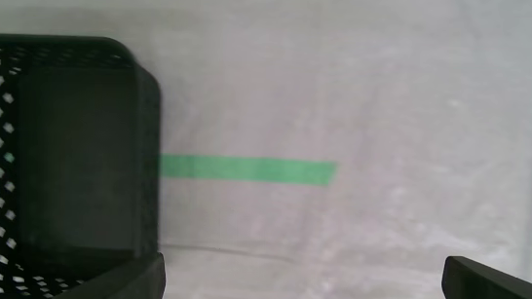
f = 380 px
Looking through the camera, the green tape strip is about 31 centimetres away.
